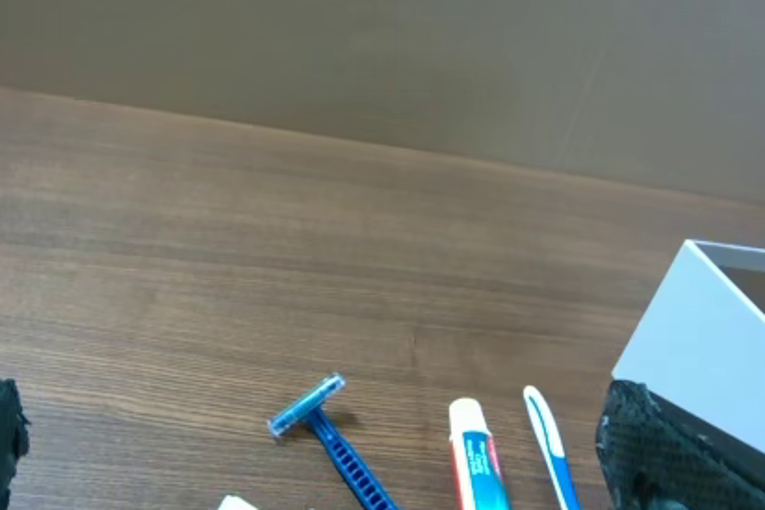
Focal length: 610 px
How far off are the gripper fingertips from the razor at (331,433), in centimeters? Just the number.

21.6

